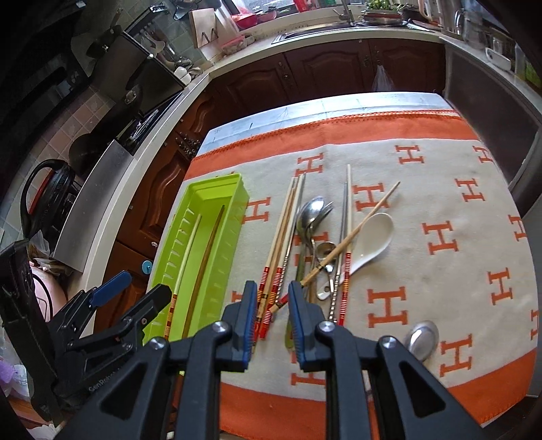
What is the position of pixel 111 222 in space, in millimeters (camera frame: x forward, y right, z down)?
(367, -362, -24)

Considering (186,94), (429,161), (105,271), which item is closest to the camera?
(429,161)

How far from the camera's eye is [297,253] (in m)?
0.267

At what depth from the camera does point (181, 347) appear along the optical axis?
0.071 meters

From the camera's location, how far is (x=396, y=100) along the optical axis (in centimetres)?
34.0

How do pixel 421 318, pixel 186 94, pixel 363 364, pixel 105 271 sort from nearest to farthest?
1. pixel 363 364
2. pixel 421 318
3. pixel 105 271
4. pixel 186 94

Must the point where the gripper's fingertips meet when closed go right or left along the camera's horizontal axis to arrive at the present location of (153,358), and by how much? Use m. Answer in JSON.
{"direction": "left", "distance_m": 0.046}

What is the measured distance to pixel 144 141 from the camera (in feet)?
1.649

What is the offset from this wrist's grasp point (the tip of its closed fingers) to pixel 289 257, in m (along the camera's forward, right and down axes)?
(0.138, 0.022, -0.006)

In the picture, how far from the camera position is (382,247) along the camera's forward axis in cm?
20.9

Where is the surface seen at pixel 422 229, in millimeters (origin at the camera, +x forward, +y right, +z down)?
(212, 191, -5)

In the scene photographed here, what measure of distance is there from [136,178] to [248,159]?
30.1 cm

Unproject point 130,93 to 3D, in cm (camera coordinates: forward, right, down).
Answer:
(47.4, -49.5, -49.2)

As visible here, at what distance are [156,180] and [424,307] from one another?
2.160 ft

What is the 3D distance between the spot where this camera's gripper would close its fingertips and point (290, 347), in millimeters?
126

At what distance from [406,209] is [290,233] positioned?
0.534ft

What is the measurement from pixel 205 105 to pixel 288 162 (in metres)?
0.644

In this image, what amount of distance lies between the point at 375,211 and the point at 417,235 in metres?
0.064

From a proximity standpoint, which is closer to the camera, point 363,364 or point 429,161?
point 363,364

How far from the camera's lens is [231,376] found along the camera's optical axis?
215 mm

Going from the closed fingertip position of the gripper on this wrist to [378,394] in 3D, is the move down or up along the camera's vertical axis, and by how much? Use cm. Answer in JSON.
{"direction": "down", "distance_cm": 2.2}

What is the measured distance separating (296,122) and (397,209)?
0.295 metres

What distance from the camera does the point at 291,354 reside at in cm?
20.7

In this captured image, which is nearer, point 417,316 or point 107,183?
point 417,316

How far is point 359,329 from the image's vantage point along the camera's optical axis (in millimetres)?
193

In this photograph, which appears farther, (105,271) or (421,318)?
(105,271)

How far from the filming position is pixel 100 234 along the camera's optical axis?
345 millimetres
